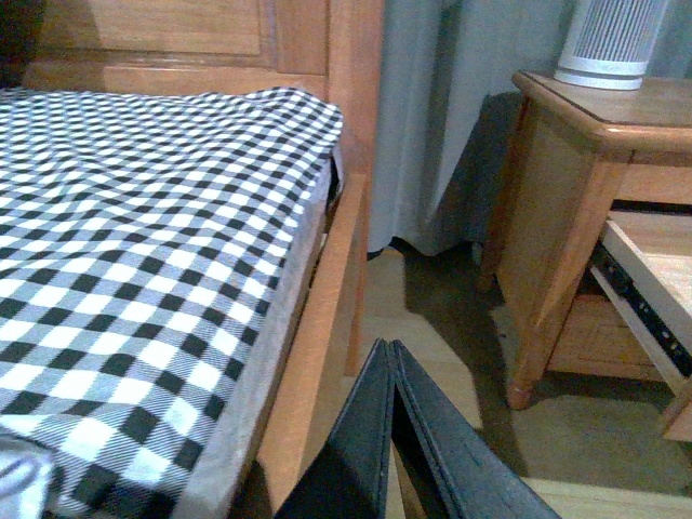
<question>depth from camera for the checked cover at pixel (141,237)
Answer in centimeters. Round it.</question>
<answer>24 cm</answer>
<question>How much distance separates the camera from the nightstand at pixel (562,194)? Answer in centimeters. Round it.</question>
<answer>56 cm</answer>
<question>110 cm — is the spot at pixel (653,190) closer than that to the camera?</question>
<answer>yes</answer>
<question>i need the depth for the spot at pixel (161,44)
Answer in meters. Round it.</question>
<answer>0.56 m</answer>
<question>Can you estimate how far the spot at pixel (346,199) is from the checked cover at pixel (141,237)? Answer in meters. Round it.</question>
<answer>0.25 m</answer>
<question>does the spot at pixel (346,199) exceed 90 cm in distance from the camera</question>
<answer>no</answer>
